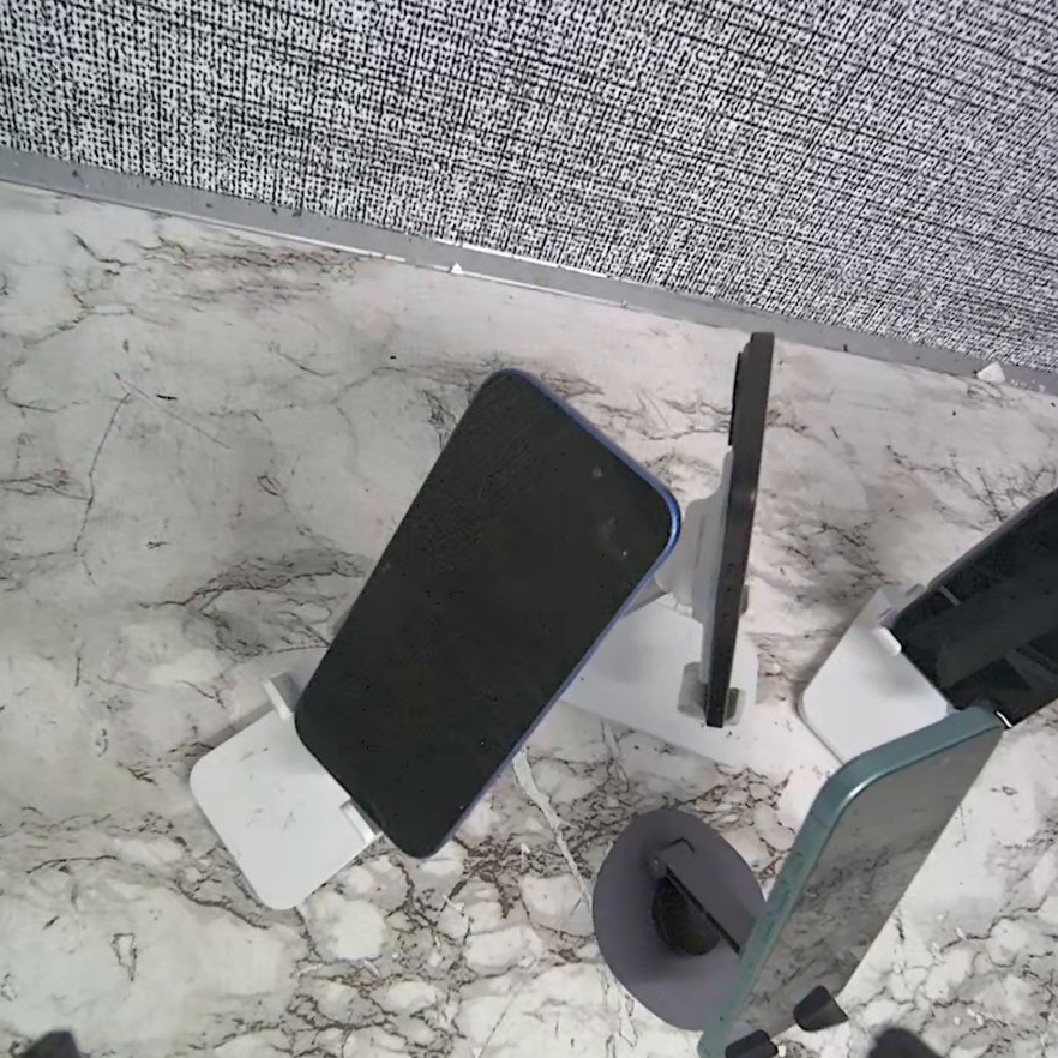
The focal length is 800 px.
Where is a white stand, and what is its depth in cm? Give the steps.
Pixel: (281, 807)
Opposite edges: (236, 732), (328, 878)
Apparent size = √((328 − 236)² + (878 − 732)²) = 173 px
Physical size ≈ 6.6 cm
Distance from the camera = focal length × physical size / apparent size = 800 × 6.6 / 173 = 30.5 cm
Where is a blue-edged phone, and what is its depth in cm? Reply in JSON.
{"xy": [487, 615], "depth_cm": 24.6}
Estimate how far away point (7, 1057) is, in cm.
27.1
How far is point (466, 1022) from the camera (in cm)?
31.7
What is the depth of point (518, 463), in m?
0.233
